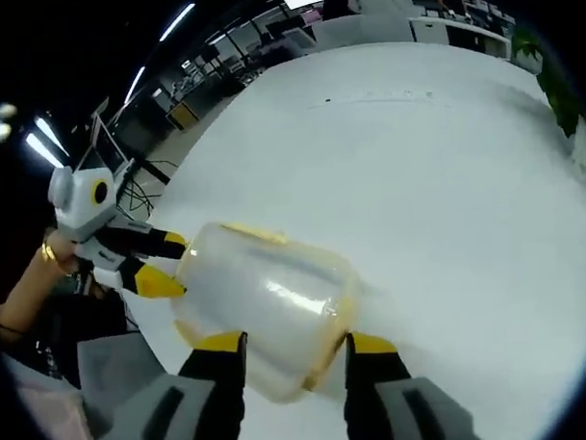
Query: farther from camera: the surface at (312, 243) or the surface at (201, 150)?
Result: Probably the surface at (201, 150).
Query: Distance of the surface at (358, 177) from the lens?
Result: Its depth is about 24.2 cm.
Query: Under 7 cm from the camera, the surface at (411, 300)?
Result: No.
Query: Is the surface at (159, 95) less than 200 cm from the camera?
Result: No.
Query: Give me the direct distance from the surface at (201, 150) to the surface at (312, 243).
Result: That's roughly 51.8 cm.
Query: Looking at this photo, what's the depth of the surface at (371, 341)?
Result: It's 8.5 cm away.
